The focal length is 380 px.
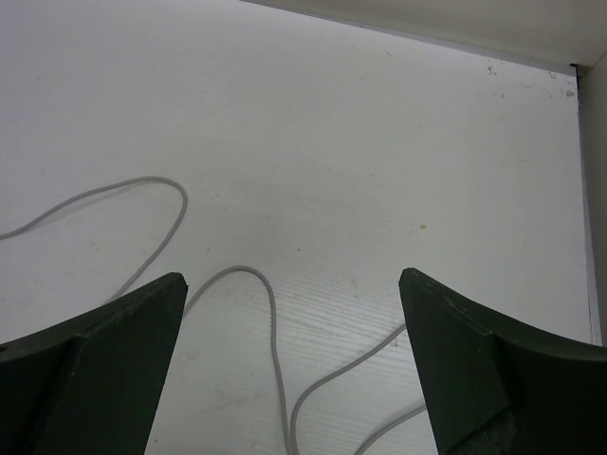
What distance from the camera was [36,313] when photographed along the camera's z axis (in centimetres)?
32.6

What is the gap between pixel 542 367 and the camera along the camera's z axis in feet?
0.199

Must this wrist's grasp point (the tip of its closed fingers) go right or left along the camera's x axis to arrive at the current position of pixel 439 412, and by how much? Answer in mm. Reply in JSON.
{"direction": "right", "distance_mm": 45}

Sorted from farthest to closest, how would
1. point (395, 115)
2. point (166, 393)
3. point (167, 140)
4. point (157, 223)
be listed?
point (395, 115) → point (167, 140) → point (157, 223) → point (166, 393)

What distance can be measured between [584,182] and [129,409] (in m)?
0.490

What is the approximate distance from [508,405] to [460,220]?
1.117 feet

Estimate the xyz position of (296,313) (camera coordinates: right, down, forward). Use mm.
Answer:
(-8, 75, 339)

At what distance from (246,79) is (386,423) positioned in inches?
15.39

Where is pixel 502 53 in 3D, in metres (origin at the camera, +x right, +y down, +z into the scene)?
(0.259, -0.233, 0.489)

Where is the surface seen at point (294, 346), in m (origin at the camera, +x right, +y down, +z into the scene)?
(-0.009, 0.101, 0.327)

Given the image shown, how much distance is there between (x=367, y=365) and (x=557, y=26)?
0.478 meters

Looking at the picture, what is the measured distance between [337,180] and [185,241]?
0.166m

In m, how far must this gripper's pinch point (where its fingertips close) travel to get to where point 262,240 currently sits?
0.219

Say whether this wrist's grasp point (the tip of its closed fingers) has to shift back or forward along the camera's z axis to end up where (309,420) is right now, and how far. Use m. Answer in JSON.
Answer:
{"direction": "forward", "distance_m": 0.155}

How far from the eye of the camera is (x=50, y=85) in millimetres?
424

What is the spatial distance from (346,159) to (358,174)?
0.074 feet

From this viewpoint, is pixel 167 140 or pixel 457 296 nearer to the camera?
pixel 457 296

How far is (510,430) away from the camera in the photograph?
0.072 meters

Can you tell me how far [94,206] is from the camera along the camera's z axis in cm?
36.9

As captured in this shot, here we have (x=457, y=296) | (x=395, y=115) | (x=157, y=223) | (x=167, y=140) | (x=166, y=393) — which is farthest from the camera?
(x=395, y=115)

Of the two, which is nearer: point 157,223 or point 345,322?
point 345,322

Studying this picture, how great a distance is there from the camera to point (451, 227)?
382mm

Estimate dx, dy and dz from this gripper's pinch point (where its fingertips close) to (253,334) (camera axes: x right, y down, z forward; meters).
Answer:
(-0.040, 0.072, 0.180)

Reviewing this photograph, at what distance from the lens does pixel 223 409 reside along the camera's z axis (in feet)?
0.997

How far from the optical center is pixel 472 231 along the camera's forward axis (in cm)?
38.2

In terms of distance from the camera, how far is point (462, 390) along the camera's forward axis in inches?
3.65

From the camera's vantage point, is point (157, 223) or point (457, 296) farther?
point (157, 223)
